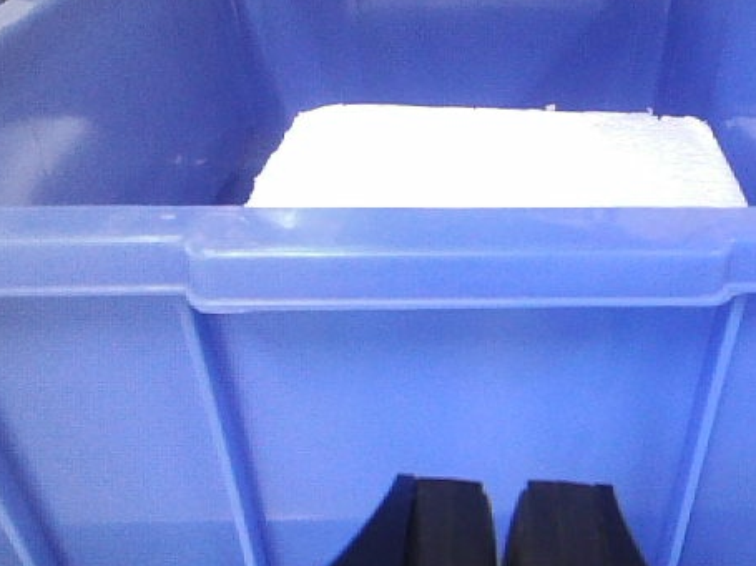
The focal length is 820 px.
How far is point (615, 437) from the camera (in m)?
0.242
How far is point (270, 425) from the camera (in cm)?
23.6
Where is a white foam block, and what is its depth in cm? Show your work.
Position in the image: (497, 158)
Endpoints: (272, 155), (727, 159)
Size in the image = sqrt((727 - 272)^2 + (159 - 155)^2) = 455 px
True size: about 25.3 cm
Depth = focal length * true size / size in the image = 820 * 25.3 / 455 = 45.6 cm
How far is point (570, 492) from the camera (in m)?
0.107
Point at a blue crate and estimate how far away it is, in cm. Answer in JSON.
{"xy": [462, 361], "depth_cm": 21.8}
